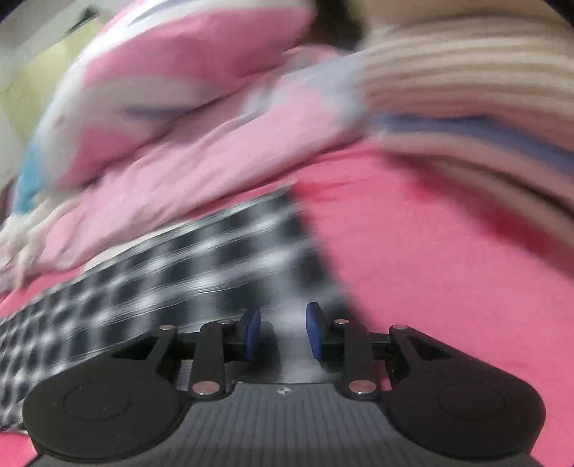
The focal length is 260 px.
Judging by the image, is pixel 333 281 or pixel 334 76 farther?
pixel 334 76

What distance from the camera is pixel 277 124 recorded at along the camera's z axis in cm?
34.4

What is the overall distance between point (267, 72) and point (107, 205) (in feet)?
1.191

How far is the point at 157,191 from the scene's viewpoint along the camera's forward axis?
32.8cm

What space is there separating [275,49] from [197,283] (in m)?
0.429

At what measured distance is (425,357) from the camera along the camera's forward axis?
0.074m

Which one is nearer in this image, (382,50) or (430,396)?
(430,396)

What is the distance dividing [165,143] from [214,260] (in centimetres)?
31.0

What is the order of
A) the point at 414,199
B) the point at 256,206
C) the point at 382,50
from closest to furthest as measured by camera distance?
the point at 382,50 → the point at 414,199 → the point at 256,206

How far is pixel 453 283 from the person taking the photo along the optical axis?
0.138 m

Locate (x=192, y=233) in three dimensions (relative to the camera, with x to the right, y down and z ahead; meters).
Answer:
(-0.098, -0.016, 0.274)

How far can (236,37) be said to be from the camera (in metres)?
0.318

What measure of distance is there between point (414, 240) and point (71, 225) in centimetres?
50.8

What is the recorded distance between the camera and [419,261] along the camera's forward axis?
0.526ft

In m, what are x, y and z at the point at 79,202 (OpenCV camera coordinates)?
(-0.401, -0.090, 0.404)

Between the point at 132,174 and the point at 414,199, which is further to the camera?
the point at 132,174

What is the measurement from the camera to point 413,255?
166mm

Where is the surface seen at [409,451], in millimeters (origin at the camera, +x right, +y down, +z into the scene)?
(23, 38, 35)

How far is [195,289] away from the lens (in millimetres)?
205

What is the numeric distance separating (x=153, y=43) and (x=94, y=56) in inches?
5.21

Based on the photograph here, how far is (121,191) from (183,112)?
17.0 centimetres

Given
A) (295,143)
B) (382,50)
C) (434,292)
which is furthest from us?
(295,143)

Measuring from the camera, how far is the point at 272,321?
0.521 ft
